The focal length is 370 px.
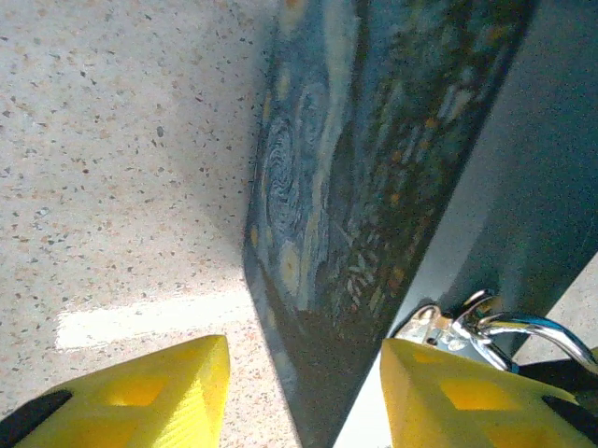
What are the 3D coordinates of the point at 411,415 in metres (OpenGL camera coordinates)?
(0.022, -0.037, -0.069)

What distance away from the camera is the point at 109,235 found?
0.193m

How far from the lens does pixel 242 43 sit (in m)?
0.195

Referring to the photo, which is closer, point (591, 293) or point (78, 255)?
point (78, 255)

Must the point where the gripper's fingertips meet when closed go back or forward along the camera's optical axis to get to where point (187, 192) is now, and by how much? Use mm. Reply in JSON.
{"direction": "forward", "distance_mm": 112}

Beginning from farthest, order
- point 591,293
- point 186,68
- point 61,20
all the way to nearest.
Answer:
point 591,293 > point 186,68 > point 61,20

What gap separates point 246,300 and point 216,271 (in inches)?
1.22

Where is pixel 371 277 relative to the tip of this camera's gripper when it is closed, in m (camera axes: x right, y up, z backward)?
(0.018, 0.020, -0.002)

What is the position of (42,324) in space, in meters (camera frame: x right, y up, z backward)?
(-0.135, -0.053, -0.190)

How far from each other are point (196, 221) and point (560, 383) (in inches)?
7.10

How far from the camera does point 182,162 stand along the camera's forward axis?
0.653 ft

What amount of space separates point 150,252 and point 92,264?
30 mm

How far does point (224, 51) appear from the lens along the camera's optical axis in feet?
0.631

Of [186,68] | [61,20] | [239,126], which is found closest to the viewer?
[61,20]

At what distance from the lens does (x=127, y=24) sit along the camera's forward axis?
0.558 ft

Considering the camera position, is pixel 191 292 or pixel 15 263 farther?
pixel 191 292

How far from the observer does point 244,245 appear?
226mm

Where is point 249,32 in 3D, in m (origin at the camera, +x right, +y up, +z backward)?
(-0.027, 0.103, -0.195)

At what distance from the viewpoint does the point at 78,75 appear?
167 mm

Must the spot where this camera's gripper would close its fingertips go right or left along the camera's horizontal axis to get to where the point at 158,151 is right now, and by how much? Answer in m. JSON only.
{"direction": "left", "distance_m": 0.076}

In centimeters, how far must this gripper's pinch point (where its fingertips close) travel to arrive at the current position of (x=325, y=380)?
3.0

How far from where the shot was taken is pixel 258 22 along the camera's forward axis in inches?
7.72

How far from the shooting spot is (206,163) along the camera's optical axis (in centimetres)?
20.5

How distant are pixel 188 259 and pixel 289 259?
9.3 cm

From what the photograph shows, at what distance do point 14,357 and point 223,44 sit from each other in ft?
0.651

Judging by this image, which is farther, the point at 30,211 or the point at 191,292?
the point at 191,292

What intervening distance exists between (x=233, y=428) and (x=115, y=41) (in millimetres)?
260
